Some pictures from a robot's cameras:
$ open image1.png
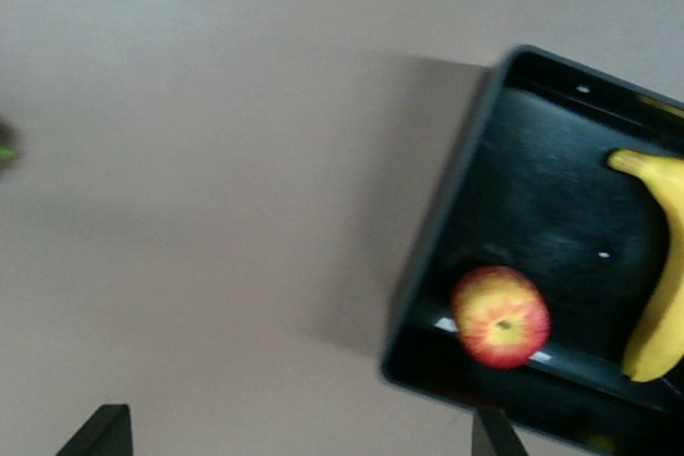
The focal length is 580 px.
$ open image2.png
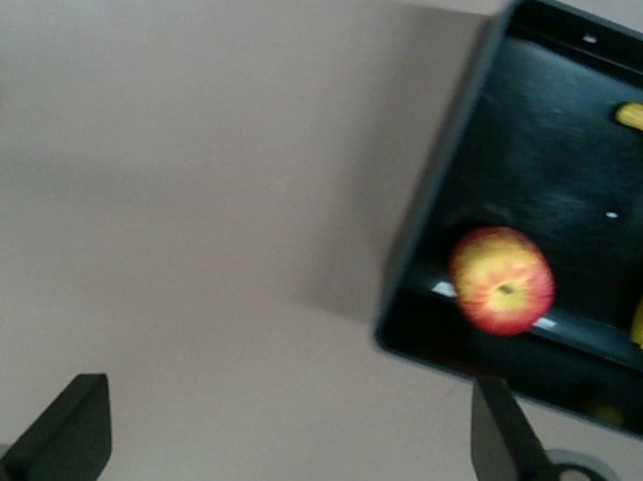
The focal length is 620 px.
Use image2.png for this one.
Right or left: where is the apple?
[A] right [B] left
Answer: [A] right
